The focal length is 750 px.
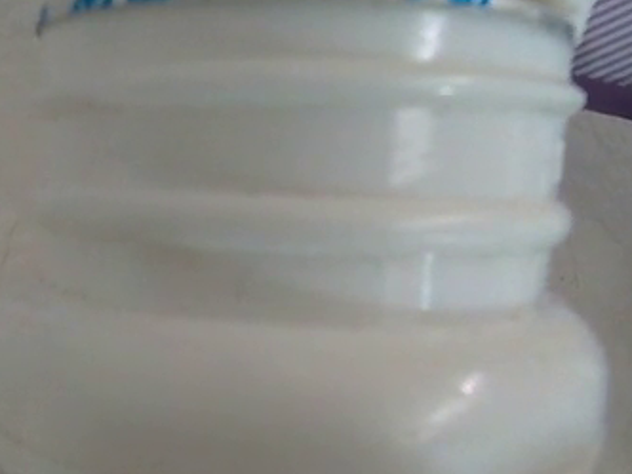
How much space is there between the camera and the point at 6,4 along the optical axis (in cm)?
51.3

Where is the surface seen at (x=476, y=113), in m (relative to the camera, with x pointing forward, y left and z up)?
(0.052, -0.011, 0.008)

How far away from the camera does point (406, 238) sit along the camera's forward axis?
0.050 metres

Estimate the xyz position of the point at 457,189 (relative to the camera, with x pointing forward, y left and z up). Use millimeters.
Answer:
(52, -9, 3)

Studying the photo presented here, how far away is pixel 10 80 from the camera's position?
0.461 m

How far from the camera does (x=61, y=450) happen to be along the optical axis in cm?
4.8

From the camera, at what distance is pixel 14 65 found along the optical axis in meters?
0.472

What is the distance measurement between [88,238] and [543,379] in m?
0.034

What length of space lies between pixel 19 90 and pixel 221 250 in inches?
17.91

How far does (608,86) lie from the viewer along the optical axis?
24.92 inches

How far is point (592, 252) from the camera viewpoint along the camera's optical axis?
46.7 centimetres

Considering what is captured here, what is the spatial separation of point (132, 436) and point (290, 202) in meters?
0.018

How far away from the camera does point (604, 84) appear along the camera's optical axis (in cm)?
63.3

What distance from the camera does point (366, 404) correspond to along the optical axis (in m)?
0.047

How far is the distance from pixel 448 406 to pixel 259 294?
0.014m

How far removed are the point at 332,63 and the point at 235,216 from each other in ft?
0.038

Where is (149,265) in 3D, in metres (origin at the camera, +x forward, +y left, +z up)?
(0.050, 0.011, -0.002)
